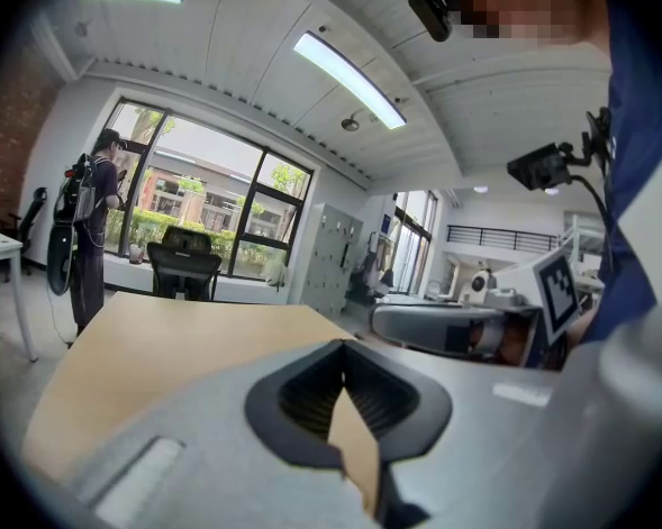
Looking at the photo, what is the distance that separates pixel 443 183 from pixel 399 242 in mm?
2725

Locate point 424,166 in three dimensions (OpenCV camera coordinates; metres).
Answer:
(1.497, -1.564, 2.241)

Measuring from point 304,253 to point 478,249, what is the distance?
6345 mm

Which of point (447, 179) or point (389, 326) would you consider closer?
point (389, 326)

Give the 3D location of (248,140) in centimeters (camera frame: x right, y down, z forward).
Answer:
(-128.8, -190.3, 209.1)

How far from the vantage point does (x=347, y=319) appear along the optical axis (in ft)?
9.67

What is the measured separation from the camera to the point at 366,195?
340.8 centimetres

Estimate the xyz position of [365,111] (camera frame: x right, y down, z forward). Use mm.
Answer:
(398, -1781, 1509)

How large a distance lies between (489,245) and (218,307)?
7508mm

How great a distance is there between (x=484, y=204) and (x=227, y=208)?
7984mm

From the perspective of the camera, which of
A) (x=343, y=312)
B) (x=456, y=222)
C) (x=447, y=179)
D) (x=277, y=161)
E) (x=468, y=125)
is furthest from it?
(x=456, y=222)

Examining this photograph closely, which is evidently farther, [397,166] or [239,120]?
[397,166]

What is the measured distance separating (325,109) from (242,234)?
209.2cm

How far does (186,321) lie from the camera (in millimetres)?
489

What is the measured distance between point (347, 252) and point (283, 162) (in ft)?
6.25

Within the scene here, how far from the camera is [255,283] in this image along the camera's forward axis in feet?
8.27

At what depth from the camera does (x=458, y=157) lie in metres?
1.61

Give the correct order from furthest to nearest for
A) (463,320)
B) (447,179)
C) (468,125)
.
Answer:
1. (447,179)
2. (468,125)
3. (463,320)

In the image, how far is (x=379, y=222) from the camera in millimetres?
3789

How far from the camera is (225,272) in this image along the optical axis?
2399 millimetres

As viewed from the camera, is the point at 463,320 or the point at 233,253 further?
the point at 233,253

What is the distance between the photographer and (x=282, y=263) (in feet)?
8.85

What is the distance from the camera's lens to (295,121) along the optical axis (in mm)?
1932
